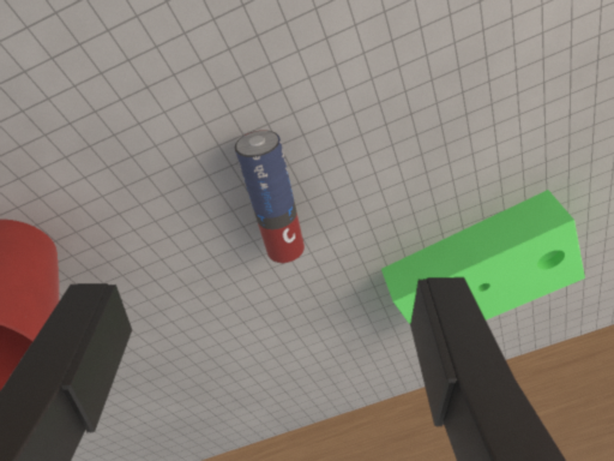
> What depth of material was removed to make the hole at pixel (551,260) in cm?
0.6
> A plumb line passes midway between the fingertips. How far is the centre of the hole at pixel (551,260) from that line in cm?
19.6
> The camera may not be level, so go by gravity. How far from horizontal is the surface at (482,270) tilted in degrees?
0
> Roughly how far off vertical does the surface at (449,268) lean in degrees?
1
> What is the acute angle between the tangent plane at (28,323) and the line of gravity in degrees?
4
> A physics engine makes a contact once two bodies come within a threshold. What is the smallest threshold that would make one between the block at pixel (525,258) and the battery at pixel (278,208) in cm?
6.4
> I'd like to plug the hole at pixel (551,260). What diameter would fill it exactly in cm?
1.6
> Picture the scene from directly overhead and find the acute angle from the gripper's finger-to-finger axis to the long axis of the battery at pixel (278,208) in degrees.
82
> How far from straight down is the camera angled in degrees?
43
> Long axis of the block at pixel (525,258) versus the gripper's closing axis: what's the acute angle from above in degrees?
28
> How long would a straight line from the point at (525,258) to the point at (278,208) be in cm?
14.8
